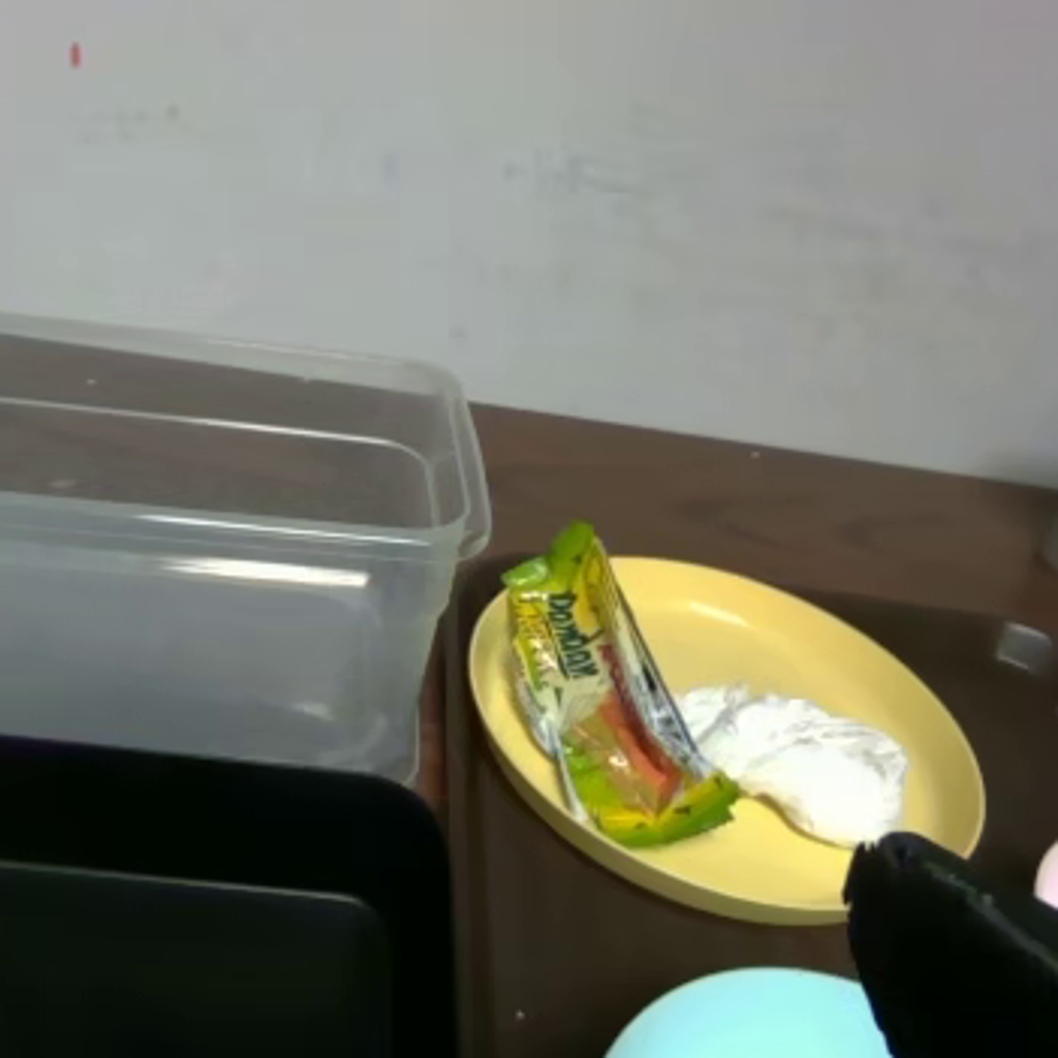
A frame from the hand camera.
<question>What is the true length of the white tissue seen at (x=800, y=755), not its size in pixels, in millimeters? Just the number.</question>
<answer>75</answer>
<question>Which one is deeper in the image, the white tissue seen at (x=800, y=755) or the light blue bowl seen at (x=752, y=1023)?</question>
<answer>white tissue</answer>
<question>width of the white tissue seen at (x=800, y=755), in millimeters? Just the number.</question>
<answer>37</answer>
